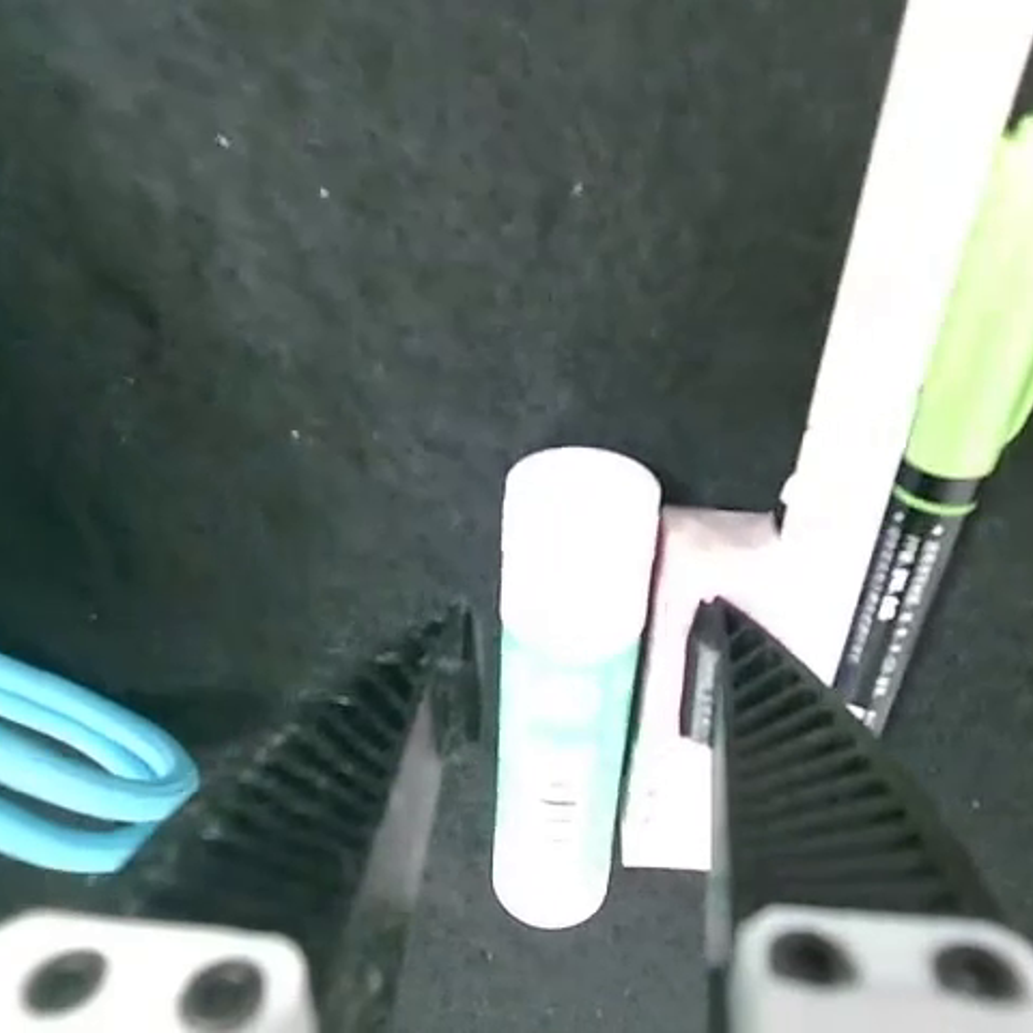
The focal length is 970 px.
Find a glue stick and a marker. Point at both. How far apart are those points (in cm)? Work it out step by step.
Glue stick: at (567, 689), depth ≈ 13.7 cm
Marker: at (982, 412), depth ≈ 11.8 cm
Difference across the image ≈ 6.2 cm
Depth difference = 13.7 − 11.8 = 1.9 cm
Straight-line distance = √(difference across the image² + depth difference²) = √(6.2² + 1.9²) = 6.5 cm
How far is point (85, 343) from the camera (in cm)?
13.0
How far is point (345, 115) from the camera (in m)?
0.112
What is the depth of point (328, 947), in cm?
8.0
